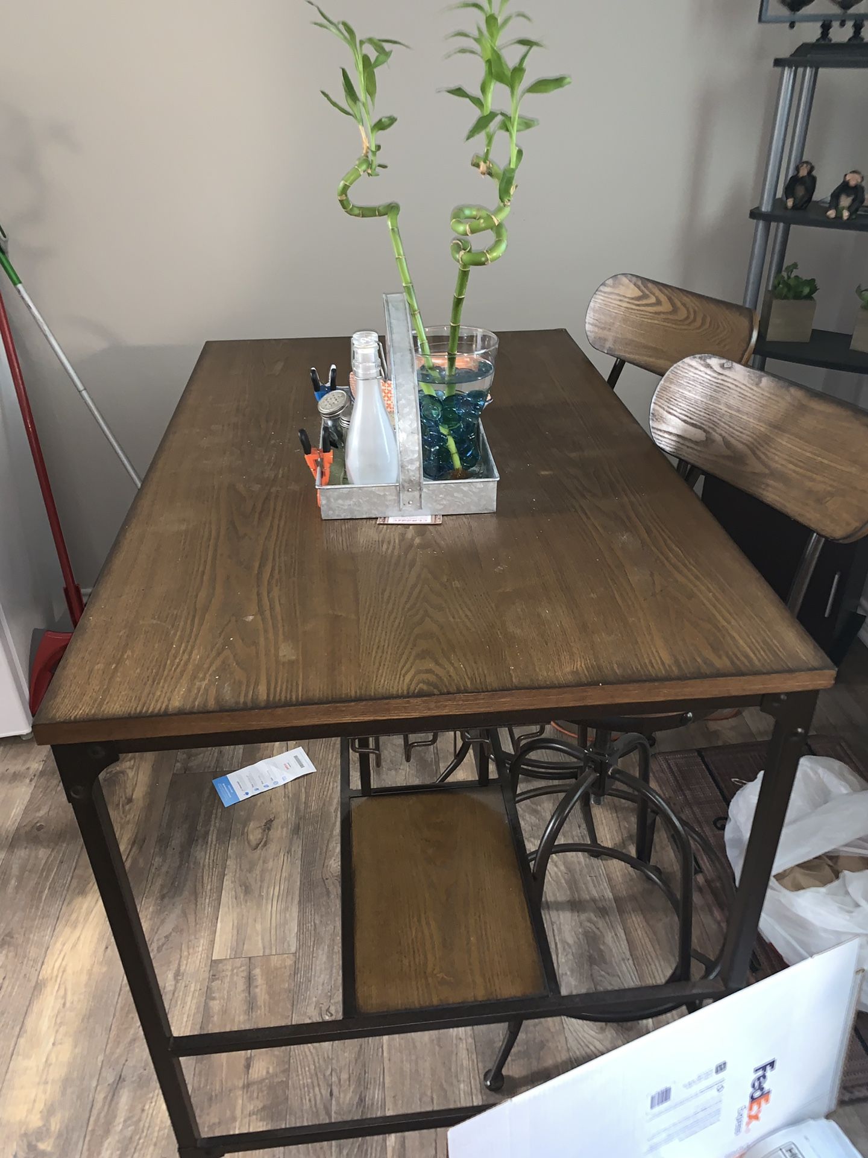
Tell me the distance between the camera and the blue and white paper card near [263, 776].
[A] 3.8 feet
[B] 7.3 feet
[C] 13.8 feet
B
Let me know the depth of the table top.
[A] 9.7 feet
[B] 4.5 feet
B
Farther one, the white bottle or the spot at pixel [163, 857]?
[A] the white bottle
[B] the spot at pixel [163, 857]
B
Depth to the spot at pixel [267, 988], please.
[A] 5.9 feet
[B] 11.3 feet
A
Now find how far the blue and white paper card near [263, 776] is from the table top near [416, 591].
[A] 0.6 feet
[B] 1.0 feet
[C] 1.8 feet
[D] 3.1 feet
D
